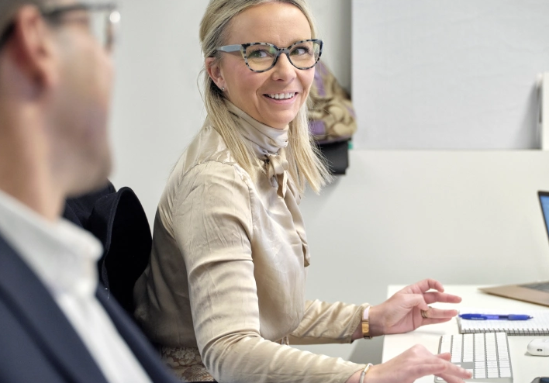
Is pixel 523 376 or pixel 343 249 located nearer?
pixel 523 376

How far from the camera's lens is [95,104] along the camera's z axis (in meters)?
0.55

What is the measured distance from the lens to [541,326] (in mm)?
1629

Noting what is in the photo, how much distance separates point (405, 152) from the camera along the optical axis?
8.15ft

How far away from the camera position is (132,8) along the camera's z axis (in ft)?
8.35

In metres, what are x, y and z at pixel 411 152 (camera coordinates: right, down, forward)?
(0.48, -0.14, 2.48)

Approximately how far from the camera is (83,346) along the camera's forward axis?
0.53 metres

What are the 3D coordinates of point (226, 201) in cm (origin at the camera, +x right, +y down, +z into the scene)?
(-9, 2, 134)

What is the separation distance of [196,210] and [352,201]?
4.07ft

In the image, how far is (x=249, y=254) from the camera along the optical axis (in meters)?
1.34

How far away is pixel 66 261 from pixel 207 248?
0.76m

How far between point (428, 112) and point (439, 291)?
100 cm

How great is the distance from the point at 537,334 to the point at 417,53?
123cm

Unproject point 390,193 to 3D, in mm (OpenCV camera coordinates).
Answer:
(405, 7, 2489)

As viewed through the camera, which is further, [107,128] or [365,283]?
[365,283]

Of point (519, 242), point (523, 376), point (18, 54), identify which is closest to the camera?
point (18, 54)

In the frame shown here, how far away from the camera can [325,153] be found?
8.08ft

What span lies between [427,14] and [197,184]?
146cm

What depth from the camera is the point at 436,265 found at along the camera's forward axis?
249 centimetres

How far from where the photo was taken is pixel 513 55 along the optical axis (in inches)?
97.4

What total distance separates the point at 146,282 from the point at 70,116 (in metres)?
1.03

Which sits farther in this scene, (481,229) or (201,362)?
(481,229)

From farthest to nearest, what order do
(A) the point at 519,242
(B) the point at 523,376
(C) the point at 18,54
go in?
(A) the point at 519,242
(B) the point at 523,376
(C) the point at 18,54
